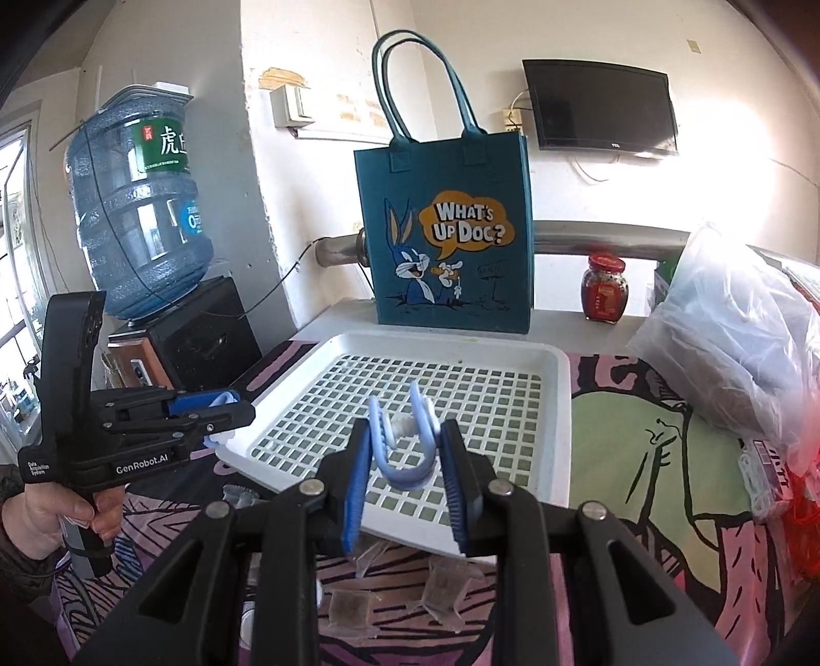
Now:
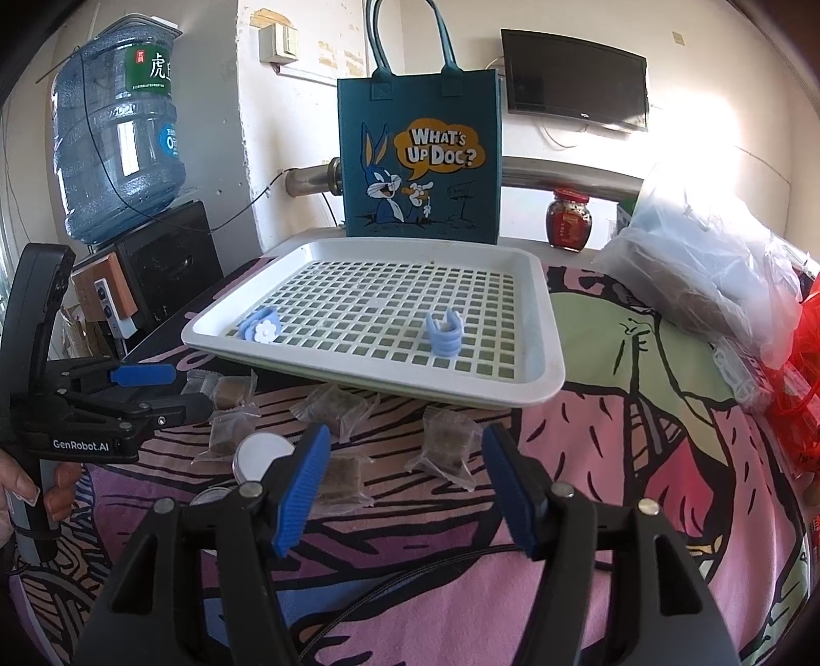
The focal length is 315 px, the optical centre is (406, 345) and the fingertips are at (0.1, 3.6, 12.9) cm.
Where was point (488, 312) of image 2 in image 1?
[512, 423]
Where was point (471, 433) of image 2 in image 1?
[469, 579]
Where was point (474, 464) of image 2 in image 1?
[468, 603]
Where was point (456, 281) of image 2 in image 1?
[483, 384]
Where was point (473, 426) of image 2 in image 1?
[472, 572]
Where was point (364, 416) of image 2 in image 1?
[379, 552]
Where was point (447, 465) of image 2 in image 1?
[441, 609]
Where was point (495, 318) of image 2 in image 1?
[517, 430]
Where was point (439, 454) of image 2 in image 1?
[436, 600]
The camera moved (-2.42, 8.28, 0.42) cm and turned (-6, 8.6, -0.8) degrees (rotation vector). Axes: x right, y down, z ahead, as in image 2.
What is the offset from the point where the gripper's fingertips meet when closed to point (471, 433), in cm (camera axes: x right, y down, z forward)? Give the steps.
Match in image 1: (469, 579)
Lens distortion: too large to triangulate
Depth by eye ≈ 17.0 cm
Right of the camera ≈ 3.7 cm
Down from the camera ≈ 4.9 cm
From the fingertips = (right, down, depth) - fingertips = (3.7, 4.9, 17.0) - (0.1, 3.6, 12.9) = (3.6, 1.3, 4.1) cm
Is that point where the fingertips would close? no
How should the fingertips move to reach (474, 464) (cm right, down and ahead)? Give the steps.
Match in image 1: (468, 603)
Lens distortion: too large to triangulate
Depth by eye ≈ 16.8 cm
Right of the camera ≈ 3.9 cm
Down from the camera ≈ 6.8 cm
From the fingertips = (right, down, depth) - fingertips = (3.9, 6.8, 16.8) - (0.1, 3.6, 12.9) = (3.8, 3.2, 3.9) cm
Is that point where the fingertips would close? no
